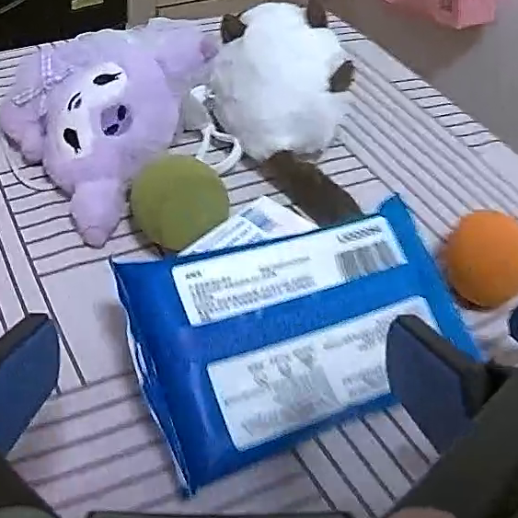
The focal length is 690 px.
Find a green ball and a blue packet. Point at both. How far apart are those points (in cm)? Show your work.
Green ball: at (180, 198), depth ≈ 28.8 cm
Blue packet: at (257, 347), depth ≈ 22.9 cm
Offset across the image ≈ 5.6 cm
Depth offset = 28.8 − 22.9 = 5.9 cm
Distance = √(offset across the image² + depth offset²) = √(5.6² + 5.9²) = 8.1 cm
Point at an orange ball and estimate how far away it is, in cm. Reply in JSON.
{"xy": [487, 259], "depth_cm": 27.5}
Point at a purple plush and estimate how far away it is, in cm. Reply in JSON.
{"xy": [88, 106], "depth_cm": 31.5}
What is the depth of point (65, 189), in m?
0.331
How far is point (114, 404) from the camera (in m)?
0.239
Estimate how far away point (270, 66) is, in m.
0.335
